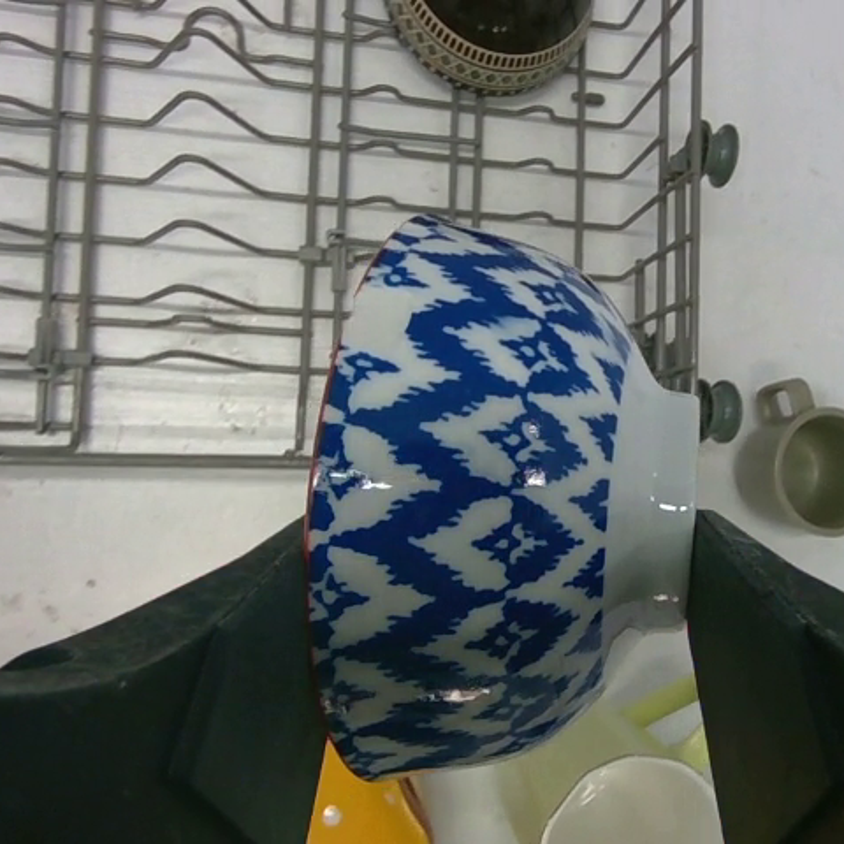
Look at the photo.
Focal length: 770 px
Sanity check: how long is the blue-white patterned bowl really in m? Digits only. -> 0.091
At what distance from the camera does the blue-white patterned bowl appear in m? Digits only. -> 0.114
